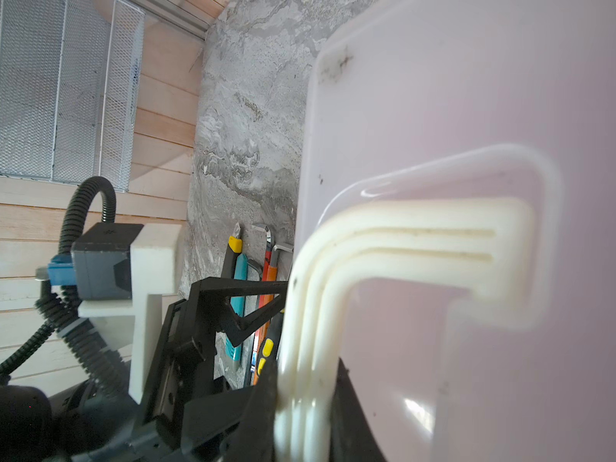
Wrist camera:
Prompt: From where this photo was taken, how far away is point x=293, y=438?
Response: The depth is 6.2 cm.

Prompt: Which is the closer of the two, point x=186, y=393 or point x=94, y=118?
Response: Point x=186, y=393 is closest.

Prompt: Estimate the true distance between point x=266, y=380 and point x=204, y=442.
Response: I get 7.5 cm.

